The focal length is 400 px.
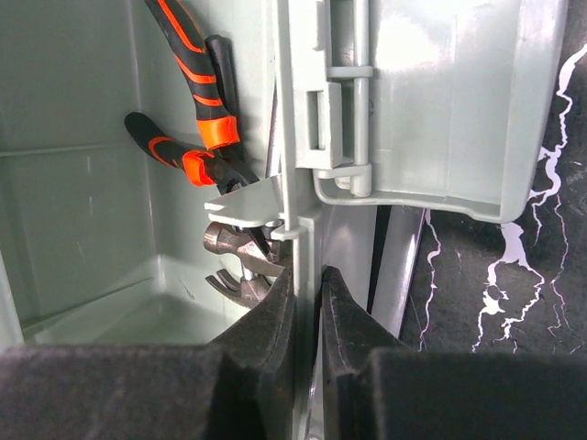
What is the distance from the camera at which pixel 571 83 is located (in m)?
0.147

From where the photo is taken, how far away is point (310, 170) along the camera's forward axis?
0.115 m

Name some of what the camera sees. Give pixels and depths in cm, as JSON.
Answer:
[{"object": "wall", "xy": [303, 137], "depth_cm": 10.6}]

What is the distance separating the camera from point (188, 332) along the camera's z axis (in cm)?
29.8

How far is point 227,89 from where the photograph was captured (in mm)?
223

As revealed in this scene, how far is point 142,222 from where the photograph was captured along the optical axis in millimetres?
302

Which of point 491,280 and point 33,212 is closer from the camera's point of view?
point 491,280

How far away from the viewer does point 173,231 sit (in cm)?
29.3

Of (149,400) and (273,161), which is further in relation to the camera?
(273,161)

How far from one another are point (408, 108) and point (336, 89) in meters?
0.020

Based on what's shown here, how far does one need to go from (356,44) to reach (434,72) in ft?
0.069

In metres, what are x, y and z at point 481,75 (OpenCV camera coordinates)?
(0.045, -0.035, 0.093)

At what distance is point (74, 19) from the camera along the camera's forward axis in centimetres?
25.0

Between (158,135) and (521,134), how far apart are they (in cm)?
22.1

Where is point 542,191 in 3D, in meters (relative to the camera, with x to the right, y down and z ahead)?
(0.106, -0.012, 0.162)

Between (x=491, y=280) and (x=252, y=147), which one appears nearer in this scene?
(x=491, y=280)

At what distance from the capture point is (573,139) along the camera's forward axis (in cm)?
15.1

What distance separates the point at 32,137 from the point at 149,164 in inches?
2.75
